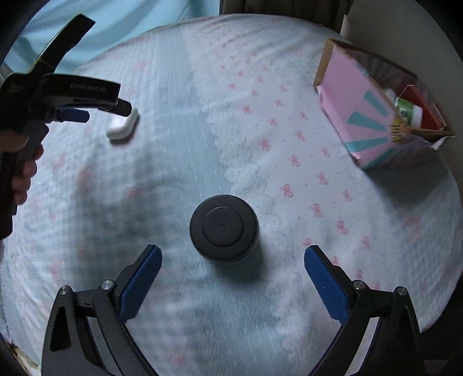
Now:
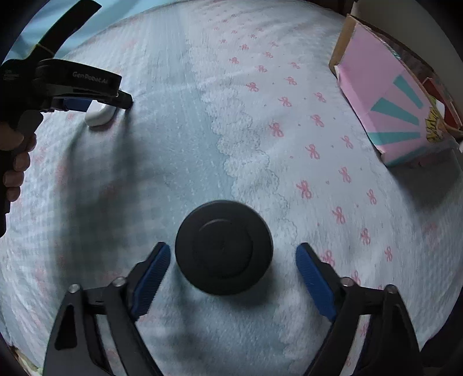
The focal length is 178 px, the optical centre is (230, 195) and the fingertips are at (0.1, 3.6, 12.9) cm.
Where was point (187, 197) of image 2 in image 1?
[196, 197]
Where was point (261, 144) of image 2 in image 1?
[253, 157]
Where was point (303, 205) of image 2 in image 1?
[286, 203]
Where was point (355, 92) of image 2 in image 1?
[334, 109]
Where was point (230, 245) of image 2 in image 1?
[229, 224]
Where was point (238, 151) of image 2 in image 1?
[235, 163]
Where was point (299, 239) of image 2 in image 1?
[283, 228]
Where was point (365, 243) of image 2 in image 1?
[342, 233]
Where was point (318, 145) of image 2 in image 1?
[299, 156]
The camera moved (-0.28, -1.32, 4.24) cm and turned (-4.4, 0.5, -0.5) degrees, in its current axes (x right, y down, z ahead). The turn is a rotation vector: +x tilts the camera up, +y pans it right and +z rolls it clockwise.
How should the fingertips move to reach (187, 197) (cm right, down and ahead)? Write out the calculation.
In image 1: (196, 197)
Lens distortion: small
With the camera's turn undone = (196, 197) rotated by (4.4, -0.5, 0.5) degrees = (194, 183)
Parallax in y = 183 − 197 = -14 px
Pixels from centre = 183 − 195 = -12 px
Depth = (focal length × move down − pixels from centre × move ahead) ÷ parallax = (178 × (-1.32) − (-12) × 4.24) ÷ (-14) = (-234.96 − (-50.88)) ÷ (-14) = -184.08 ÷ (-14) = 13.1 cm
Right of the camera = (x − centre x) × depth ÷ focal length = (187 − 230) × 13.1 ÷ 178 = -3.2 cm
Down from the camera = (y − centre y) × depth ÷ focal length = (197 − 195) × 13.1 ÷ 178 = 0.1 cm
Offset = (right, down, depth) − fingertips = (-3.2, 0.1, 13.1) − (0.1, 3.6, 12.9) = (-3.3, -3.5, 0.2) cm
Between the fingers? no
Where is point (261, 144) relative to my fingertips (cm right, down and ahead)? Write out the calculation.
In image 1: (253, 157)
Lens distortion: small
With the camera's turn undone = (253, 157) rotated by (4.4, -0.5, 0.5) degrees = (252, 143)
Parallax in x = 252 − 261 = -9 px, too small to triangulate
Estimated depth ≈ 14.5 cm
Right of the camera ≈ 2.6 cm
Down from the camera ≈ -4.3 cm
Offset = (right, down, depth) − fingertips = (2.6, -4.3, 14.5) − (0.1, 3.6, 12.9) = (2.5, -7.9, 1.6) cm
Between the fingers? no
